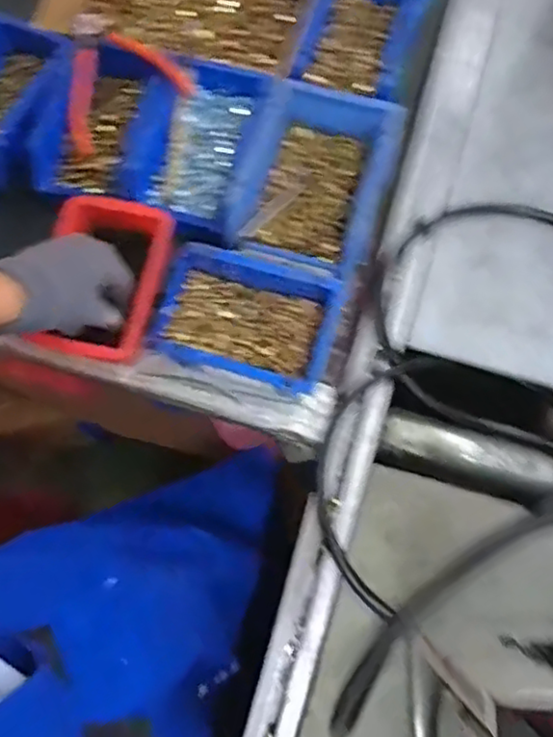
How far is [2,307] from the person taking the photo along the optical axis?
1.610ft

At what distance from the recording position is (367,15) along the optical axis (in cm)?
66.6

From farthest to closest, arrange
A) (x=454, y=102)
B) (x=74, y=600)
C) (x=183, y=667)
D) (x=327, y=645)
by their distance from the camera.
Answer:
(x=454, y=102) → (x=327, y=645) → (x=183, y=667) → (x=74, y=600)

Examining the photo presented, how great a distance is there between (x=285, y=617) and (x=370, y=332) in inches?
10.62

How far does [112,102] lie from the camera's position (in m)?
0.68

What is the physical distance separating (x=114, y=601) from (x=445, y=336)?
0.38m

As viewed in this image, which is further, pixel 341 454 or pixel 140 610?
pixel 341 454

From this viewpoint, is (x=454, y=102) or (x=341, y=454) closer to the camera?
(x=341, y=454)

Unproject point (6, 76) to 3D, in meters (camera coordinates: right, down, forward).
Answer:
(-0.284, -0.310, 0.695)

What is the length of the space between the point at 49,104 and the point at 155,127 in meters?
0.10

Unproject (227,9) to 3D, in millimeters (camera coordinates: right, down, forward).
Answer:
(-53, -401, 714)

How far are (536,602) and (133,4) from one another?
2.357 feet

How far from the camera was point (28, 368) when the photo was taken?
3.294 ft

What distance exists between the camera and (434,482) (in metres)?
0.59

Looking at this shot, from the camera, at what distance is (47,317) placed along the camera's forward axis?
0.52 meters

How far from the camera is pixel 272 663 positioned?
1.895ft

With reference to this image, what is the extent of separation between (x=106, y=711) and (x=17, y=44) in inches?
24.45

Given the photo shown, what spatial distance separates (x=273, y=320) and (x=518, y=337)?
0.794 feet

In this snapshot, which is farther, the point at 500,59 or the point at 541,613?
the point at 500,59

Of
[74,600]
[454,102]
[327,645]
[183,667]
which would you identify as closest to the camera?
[74,600]

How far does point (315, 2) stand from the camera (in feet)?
2.16

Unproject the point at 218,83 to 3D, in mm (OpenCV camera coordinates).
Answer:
(-58, -286, 648)

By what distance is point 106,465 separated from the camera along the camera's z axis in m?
1.27
